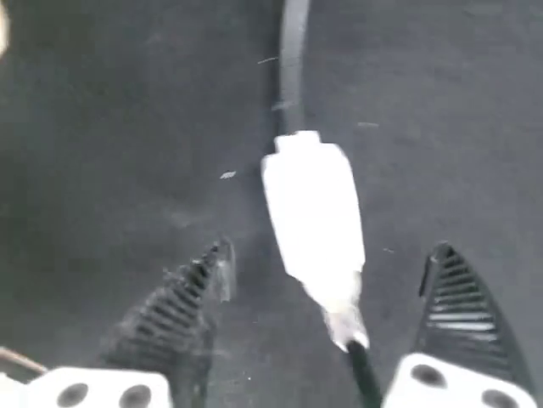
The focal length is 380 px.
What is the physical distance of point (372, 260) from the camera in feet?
0.584

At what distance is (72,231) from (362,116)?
12.7 centimetres

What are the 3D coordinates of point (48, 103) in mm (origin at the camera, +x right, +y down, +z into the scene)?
(-79, -34, 141)

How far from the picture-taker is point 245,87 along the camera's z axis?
5.61 inches

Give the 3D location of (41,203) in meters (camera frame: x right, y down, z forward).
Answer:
(-0.090, 0.002, 0.156)

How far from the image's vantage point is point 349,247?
14.2 centimetres

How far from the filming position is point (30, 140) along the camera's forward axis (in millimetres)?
145

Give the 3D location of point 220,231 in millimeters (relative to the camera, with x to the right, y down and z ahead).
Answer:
(-20, 14, 166)

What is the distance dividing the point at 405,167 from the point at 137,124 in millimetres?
108

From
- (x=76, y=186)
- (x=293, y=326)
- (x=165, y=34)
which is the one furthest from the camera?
(x=293, y=326)

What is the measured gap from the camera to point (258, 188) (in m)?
0.159

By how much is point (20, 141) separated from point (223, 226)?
0.274ft

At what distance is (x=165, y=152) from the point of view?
5.93 inches

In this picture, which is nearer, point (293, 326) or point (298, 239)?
point (298, 239)

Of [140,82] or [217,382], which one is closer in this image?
[140,82]

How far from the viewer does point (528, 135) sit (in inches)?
6.20

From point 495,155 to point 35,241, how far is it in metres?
0.195

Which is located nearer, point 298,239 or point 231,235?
point 298,239

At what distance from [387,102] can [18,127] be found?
13.9 cm

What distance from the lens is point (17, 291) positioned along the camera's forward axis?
17.1 centimetres

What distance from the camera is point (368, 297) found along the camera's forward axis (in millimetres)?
186

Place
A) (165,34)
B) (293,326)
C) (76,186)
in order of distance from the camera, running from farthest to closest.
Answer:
(293,326) → (76,186) → (165,34)

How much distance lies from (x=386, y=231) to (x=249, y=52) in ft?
0.315
